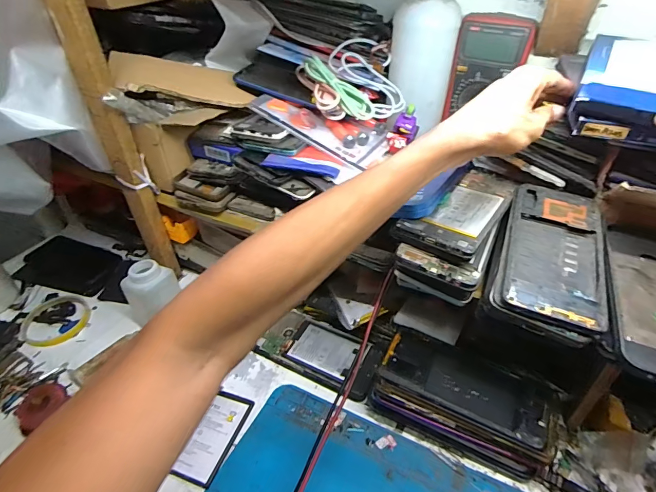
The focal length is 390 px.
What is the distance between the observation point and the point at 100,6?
0.429 m

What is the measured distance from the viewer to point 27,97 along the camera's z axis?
1.218 feet

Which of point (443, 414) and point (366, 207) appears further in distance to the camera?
point (443, 414)

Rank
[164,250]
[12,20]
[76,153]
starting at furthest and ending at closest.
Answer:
1. [164,250]
2. [76,153]
3. [12,20]

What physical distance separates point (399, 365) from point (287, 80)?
391mm

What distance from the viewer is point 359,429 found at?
0.414 metres

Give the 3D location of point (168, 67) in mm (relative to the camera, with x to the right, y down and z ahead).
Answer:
(-203, -228, 492)

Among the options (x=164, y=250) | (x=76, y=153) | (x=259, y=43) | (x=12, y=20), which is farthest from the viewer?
(x=164, y=250)

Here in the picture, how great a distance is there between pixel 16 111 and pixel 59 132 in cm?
4.5

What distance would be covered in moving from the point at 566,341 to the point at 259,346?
1.122ft

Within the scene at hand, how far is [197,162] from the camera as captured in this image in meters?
0.529

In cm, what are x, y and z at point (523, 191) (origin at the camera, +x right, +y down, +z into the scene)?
(19.2, -5.3, 38.1)

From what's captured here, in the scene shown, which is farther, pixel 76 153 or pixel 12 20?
pixel 76 153

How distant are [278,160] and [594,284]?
1.068ft

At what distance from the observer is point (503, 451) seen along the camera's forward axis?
0.349 meters

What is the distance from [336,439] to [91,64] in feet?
1.556

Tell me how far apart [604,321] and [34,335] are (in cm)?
67.5

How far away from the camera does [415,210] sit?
344 millimetres

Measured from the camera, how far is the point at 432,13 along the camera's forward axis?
1.538 feet

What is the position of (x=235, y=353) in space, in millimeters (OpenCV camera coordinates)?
(-62, 71, 256)

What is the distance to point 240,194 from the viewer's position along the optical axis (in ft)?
1.651

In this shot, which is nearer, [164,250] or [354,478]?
[354,478]

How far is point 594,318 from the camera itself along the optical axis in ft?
0.936
